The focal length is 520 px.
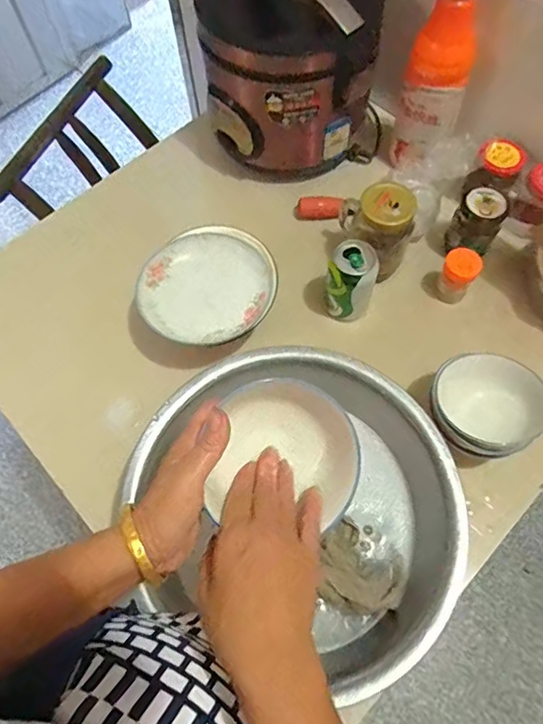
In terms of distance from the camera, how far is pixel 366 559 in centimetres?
58.2

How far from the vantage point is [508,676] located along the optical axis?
1.108 metres

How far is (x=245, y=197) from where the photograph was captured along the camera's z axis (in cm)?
85.6

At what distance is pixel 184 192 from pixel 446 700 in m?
1.129

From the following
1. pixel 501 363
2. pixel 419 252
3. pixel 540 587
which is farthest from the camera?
pixel 540 587

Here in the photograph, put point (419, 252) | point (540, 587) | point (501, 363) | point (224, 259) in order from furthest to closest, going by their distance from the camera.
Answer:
point (540, 587) → point (419, 252) → point (224, 259) → point (501, 363)

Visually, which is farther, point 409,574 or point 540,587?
point 540,587

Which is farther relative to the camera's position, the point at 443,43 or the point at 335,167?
the point at 335,167

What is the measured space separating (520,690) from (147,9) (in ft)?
8.561

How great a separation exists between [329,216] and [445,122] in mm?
223

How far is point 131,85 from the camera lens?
75.90 inches

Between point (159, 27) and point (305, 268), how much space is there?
183.6 centimetres

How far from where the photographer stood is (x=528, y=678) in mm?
1107

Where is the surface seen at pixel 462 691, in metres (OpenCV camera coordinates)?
(0.392, 0.676, 1.104)

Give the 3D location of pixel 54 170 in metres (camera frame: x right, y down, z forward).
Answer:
(-0.723, -0.640, 1.686)

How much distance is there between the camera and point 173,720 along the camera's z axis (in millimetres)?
336

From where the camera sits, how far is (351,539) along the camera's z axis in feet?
1.919

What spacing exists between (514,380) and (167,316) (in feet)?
1.417

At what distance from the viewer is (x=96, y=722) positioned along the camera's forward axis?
0.321 m

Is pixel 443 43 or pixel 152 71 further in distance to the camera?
pixel 152 71

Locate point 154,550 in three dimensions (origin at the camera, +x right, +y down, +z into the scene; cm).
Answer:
(-7.8, 12.5, 35.2)

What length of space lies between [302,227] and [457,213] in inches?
9.40

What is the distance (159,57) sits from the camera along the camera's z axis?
6.550 feet
